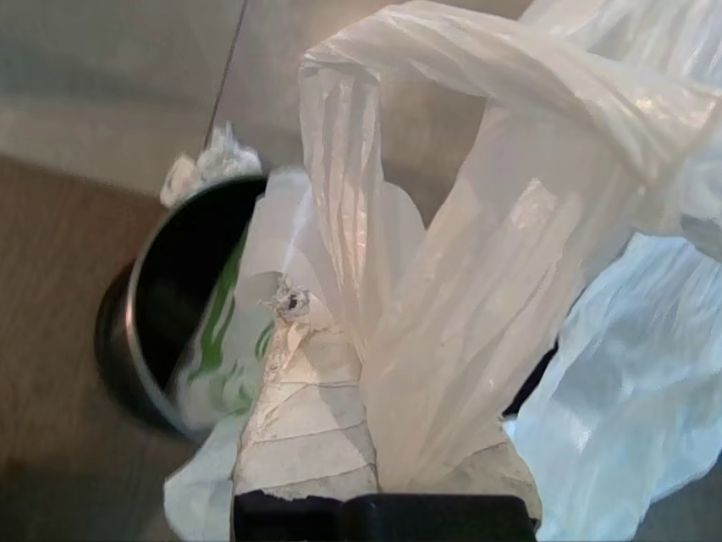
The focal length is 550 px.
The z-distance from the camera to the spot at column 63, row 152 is sixty-nine centimetres.
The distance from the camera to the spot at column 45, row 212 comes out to sixty-eight centimetres.
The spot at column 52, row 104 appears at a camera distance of sixty-nine centimetres.
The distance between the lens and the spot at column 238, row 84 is seventy-eight centimetres.
